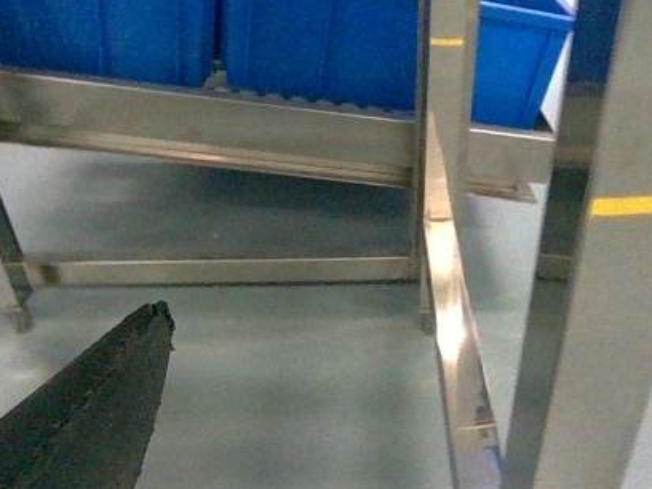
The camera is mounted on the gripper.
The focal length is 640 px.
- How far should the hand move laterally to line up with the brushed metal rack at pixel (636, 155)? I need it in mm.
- 66 mm right
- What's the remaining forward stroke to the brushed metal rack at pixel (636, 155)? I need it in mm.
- 83 mm
